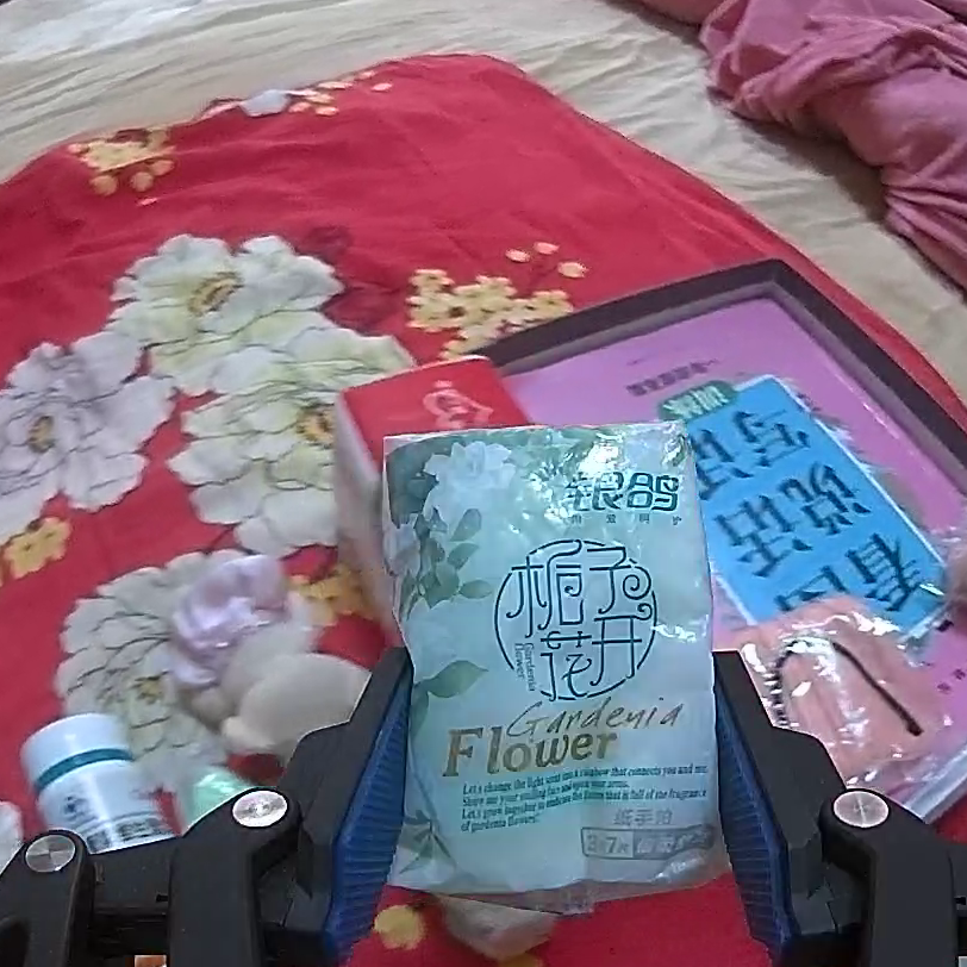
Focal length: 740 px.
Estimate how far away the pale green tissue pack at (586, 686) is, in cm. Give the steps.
Real size ≈ 4.6 cm
Endpoints: (410, 695), (715, 680)
Apparent size = sqrt((715 - 410)^2 + (695 - 680)^2) = 305 px
Distance from the camera = focal length * real size / apparent size = 740 * 4.6 / 305 = 11.2 cm
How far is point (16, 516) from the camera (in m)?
0.319
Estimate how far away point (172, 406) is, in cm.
37.5
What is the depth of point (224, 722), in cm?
23.9
